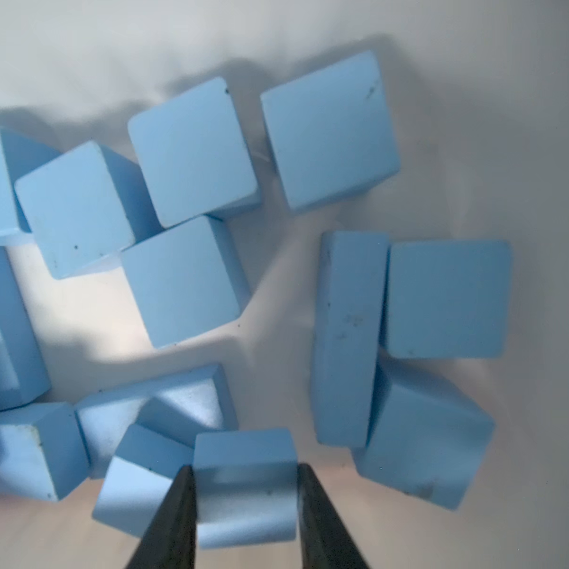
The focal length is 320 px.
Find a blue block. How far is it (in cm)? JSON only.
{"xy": [326, 111], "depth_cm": 8.4}
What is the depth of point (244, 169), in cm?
8.9
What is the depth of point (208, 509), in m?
0.087
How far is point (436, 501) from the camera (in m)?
0.097
